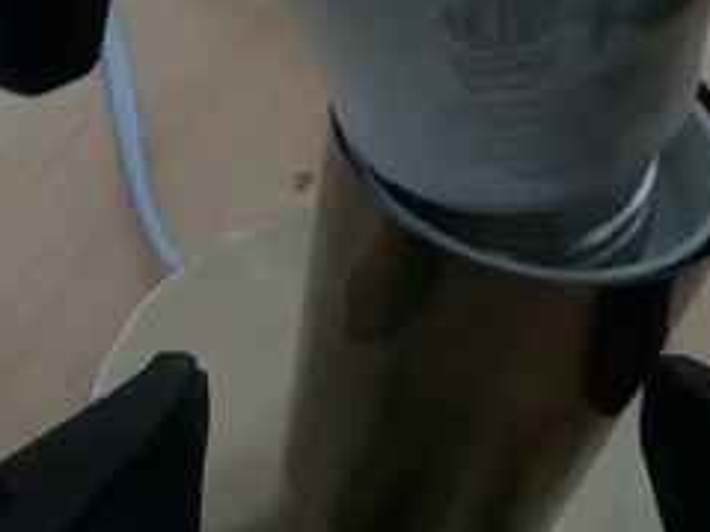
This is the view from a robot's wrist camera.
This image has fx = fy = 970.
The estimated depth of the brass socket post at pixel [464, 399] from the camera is 10 centimeters.
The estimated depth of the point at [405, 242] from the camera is 8 centimeters.
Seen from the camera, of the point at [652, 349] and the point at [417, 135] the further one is the point at [652, 349].
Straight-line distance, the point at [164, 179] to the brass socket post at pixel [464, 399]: 11 centimeters.
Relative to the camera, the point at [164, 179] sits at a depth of 19 centimeters.
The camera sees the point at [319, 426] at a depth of 12 centimeters.
